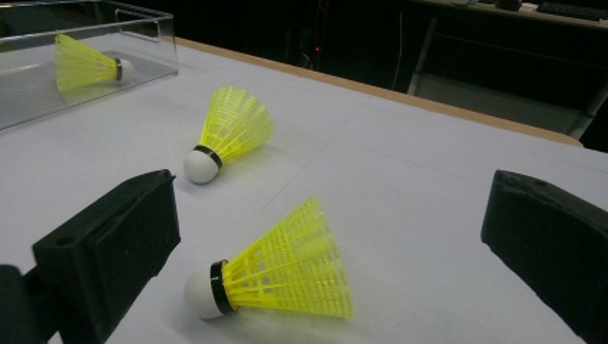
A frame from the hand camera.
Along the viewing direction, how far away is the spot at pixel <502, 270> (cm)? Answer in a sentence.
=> Relative to the camera, the spot at pixel <502, 270> sits at a depth of 20.8 cm.
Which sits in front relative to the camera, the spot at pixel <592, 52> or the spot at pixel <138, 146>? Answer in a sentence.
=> Of the spot at pixel <592, 52> and the spot at pixel <138, 146>, nearest the camera position is the spot at pixel <138, 146>.
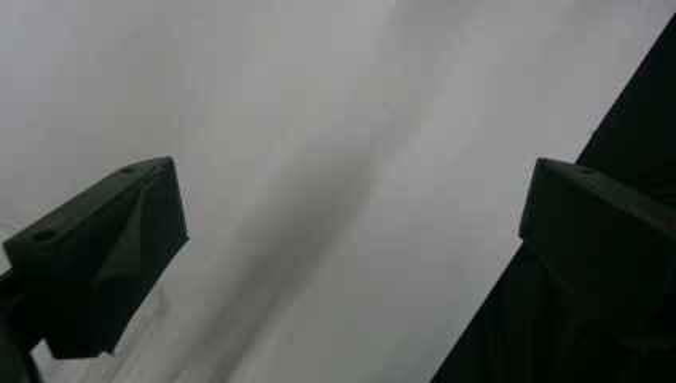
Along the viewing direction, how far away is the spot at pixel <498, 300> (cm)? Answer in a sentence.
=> Relative to the camera, the spot at pixel <498, 300> sits at a depth of 22.4 cm.
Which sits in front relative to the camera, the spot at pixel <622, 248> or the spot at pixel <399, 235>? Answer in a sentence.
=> Of the spot at pixel <622, 248> and the spot at pixel <399, 235>, nearest the camera position is the spot at pixel <622, 248>.
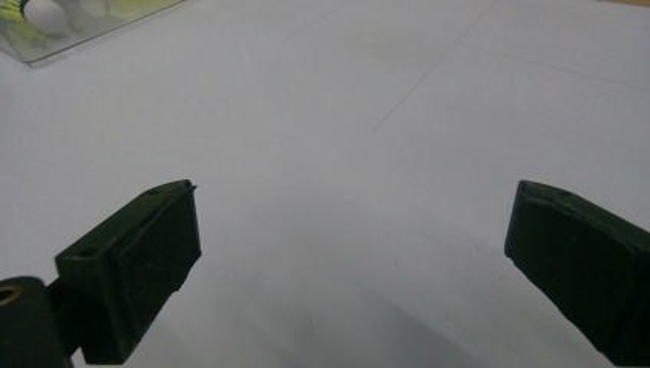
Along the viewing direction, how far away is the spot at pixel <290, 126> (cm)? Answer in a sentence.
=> Relative to the camera, the spot at pixel <290, 126> sits at a depth of 19.7 cm.
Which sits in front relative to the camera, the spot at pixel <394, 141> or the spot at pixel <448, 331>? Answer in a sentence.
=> Of the spot at pixel <394, 141> and the spot at pixel <448, 331>, nearest the camera position is the spot at pixel <448, 331>.
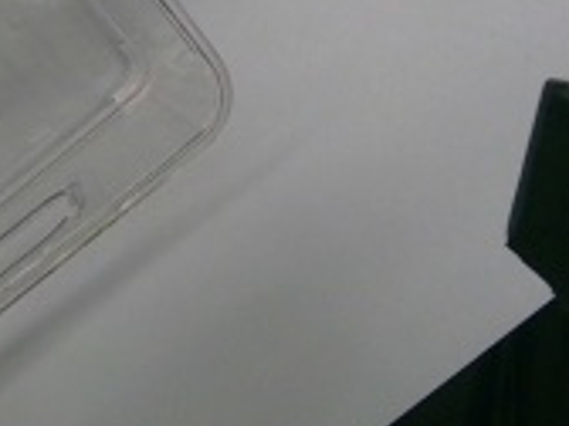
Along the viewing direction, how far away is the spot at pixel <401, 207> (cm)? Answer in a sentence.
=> Relative to the camera, the spot at pixel <401, 207> sits at a depth of 23.1 cm.
